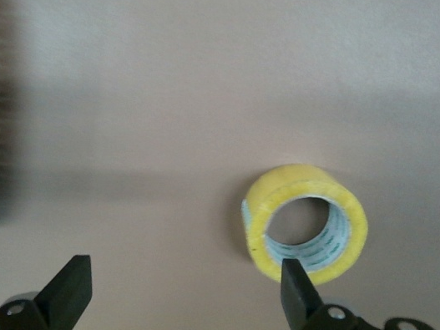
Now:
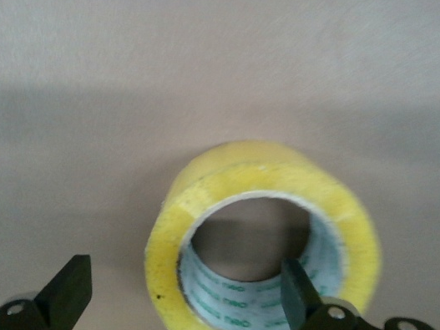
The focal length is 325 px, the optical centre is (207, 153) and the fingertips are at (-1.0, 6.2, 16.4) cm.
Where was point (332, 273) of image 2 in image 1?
[343, 236]
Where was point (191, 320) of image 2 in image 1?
[270, 262]
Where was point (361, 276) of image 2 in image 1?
[358, 236]
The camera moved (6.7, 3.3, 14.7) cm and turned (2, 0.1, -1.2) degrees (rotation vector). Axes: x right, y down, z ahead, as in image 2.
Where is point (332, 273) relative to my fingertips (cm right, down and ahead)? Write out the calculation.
In image 1: (343, 236)
Lens distortion: small
Without the rotation = (343, 236) rotated by (-2, -0.1, 1.2) degrees = (342, 251)
Parallax in y = 251 - 273 = -22 px
Pixels from centre = 251 - 153 = 98 px
Depth = (focal length * move down - pixels from centre * move ahead) / parallax = (325 * 3.3 - 98 * 14.7) / (-22) = (1072.5 - 1440.6) / (-22) = -368.1 / (-22) = 16.7 cm
Right of the camera ~ 6.6 cm
Down from the camera ~ 6.3 cm
Offset = (right, down, depth) - fingertips = (6.6, 6.3, 16.7) - (-1.0, 6.2, 16.4) = (7.6, 0.1, 0.3) cm
Between the fingers? no
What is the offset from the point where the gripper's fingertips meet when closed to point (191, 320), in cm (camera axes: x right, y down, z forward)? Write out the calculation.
In image 1: (270, 262)
Lens distortion: small
Without the rotation = (270, 262) rotated by (-2, -0.1, 1.2) degrees = (268, 276)
Parallax in x = 268 - 191 = 77 px
Pixels from centre = 268 - 207 = 61 px
Depth = (focal length * move right - pixels from centre * move ahead) / parallax = (325 * 6.7 - 61 * 14.7) / 77 = (2177.5 - 896.7) / 77 = 1280.8 / 77 = 16.6 cm
Right of the camera = (x - centre x) * depth / focal length = (191 - 207) * 16.6 / 325 = -0.8 cm
Down from the camera = (y - centre y) * depth / focal length = (320 - 153) * 16.6 / 325 = 8.5 cm
Offset = (right, down, depth) - fingertips = (-0.8, 8.5, 16.6) - (-1.0, 6.2, 16.4) = (0.2, 2.3, 0.2) cm
Between the fingers? no
